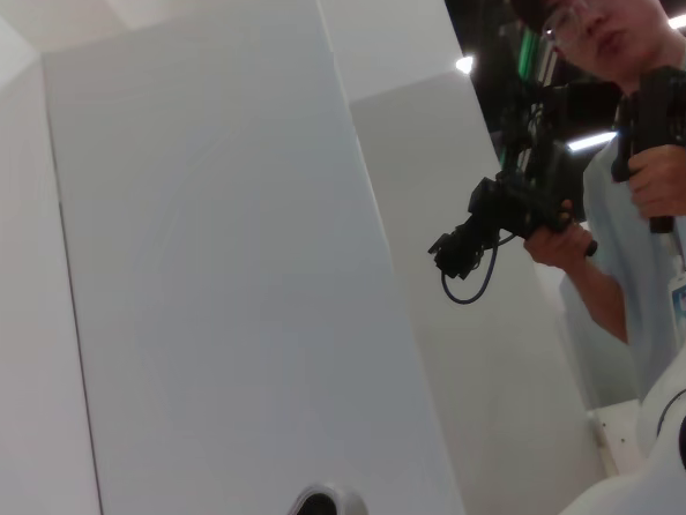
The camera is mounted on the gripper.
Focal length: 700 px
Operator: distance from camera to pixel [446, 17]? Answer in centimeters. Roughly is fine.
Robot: ~216 cm
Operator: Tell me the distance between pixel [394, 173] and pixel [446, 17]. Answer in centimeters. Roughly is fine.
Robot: ~52 cm
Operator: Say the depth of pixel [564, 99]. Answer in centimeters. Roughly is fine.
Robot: ~130 cm
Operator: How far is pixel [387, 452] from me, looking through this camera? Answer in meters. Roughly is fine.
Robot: ~0.79 m
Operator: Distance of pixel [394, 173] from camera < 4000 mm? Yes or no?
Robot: yes
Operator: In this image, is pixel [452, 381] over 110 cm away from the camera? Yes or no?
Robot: yes
